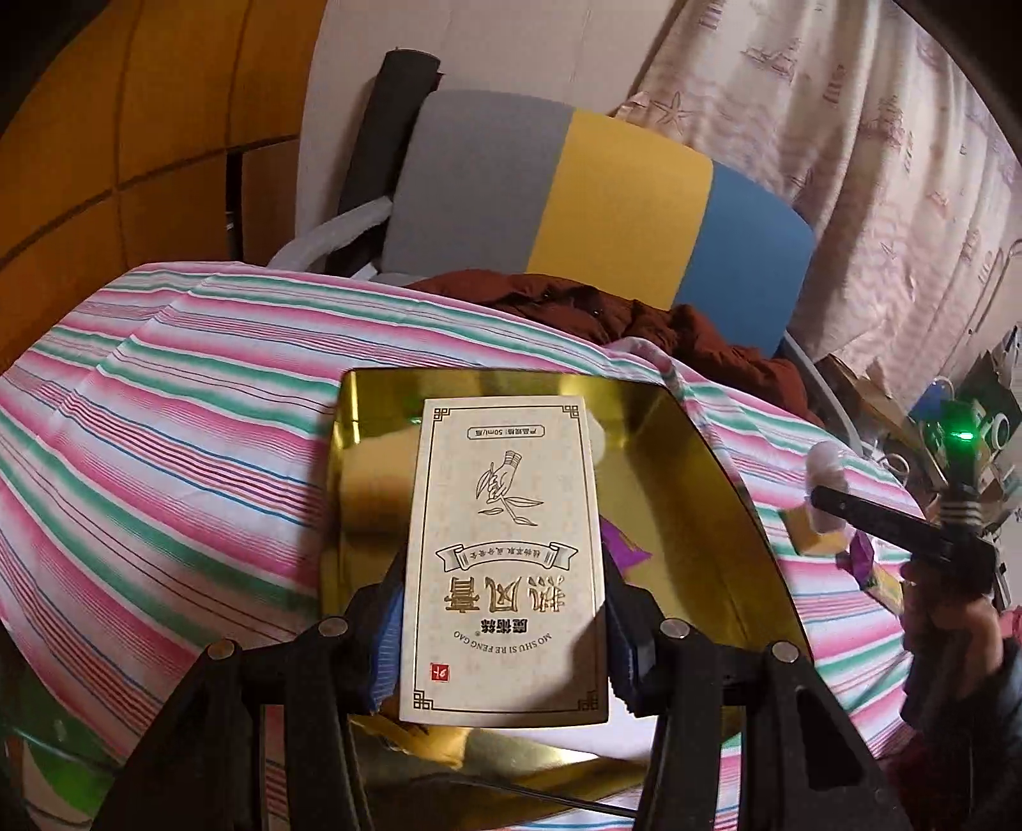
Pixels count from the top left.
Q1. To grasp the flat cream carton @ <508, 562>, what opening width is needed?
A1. That'd be about 0.051 m.

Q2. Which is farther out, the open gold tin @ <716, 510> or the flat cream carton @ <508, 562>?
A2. It would be the open gold tin.

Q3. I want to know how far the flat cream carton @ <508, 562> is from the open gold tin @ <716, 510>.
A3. Somewhere around 0.248 m.

